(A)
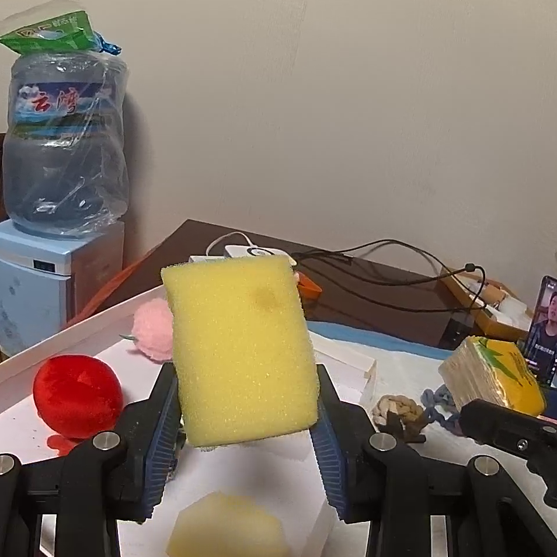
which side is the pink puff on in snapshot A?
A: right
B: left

B

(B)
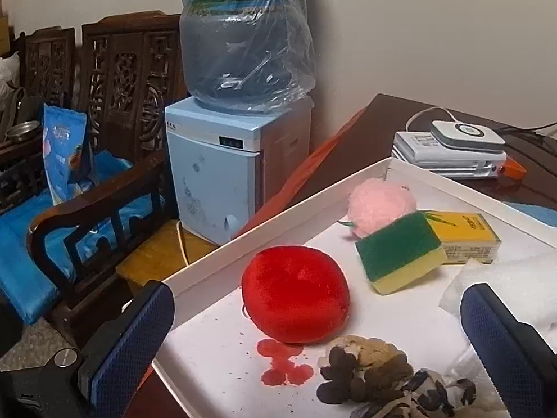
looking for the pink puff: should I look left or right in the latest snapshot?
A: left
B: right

B

